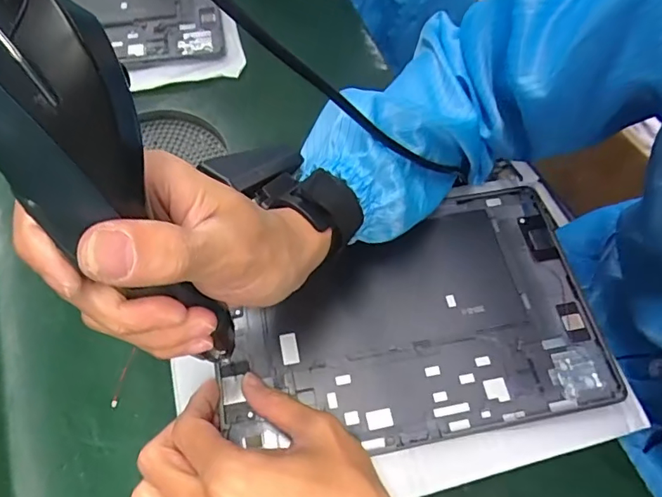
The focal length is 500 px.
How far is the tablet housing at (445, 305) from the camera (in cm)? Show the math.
Edge pixels: (219, 373), (579, 294)
True span ≈ 25.4 cm
Span in the image = √((579 - 219)² + (373 - 294)²) = 369 px
Distance from the camera = focal length × true span / span in the image = 500 × 25.4 / 369 = 34.4 cm
